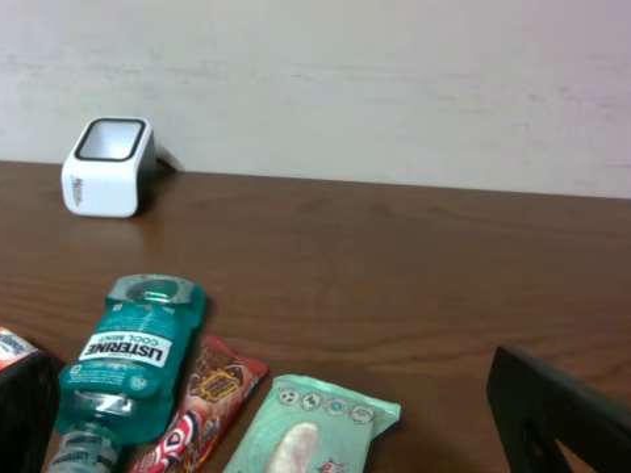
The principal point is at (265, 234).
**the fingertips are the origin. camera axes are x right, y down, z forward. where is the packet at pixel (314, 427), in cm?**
(2.7, 6.9, 13.5)

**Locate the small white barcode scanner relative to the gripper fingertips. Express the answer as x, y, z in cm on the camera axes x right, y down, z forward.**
(-17.4, -11.4, 38.2)

